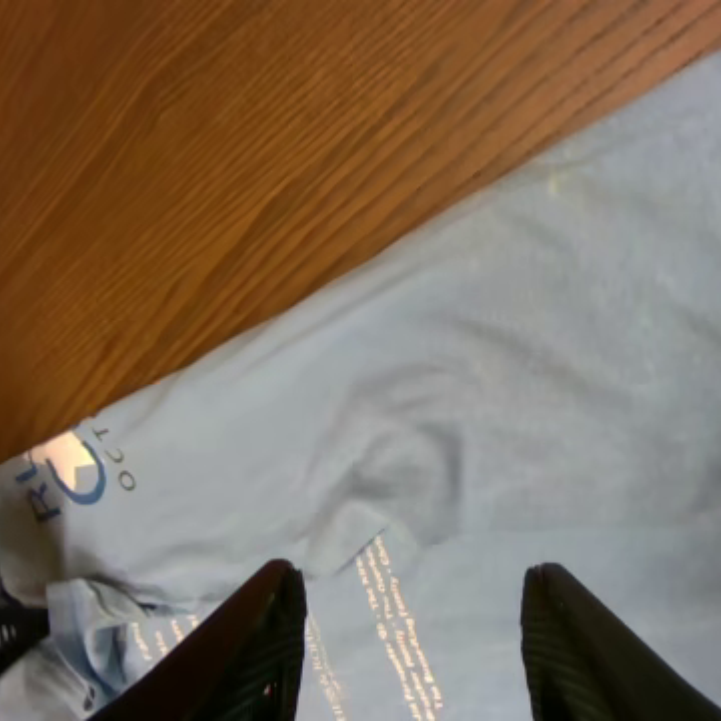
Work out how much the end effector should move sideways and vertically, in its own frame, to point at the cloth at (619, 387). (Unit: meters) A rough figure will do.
It's 0.08 m to the right and 0.05 m down.

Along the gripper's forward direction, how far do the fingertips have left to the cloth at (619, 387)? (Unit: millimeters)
About 162 mm along the axis.

